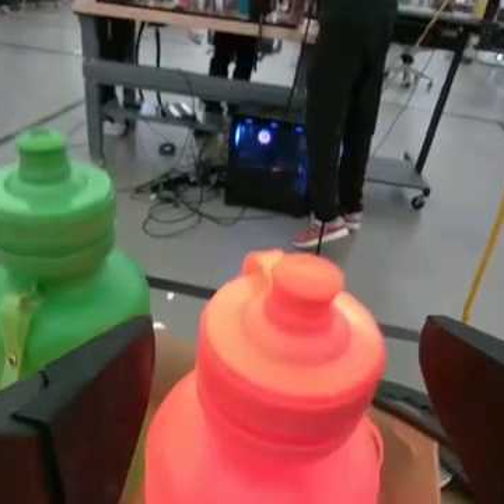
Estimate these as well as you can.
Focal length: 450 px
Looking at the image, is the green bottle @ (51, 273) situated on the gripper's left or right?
left
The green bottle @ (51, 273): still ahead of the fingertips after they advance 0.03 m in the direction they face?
yes
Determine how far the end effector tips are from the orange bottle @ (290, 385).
1.7 cm
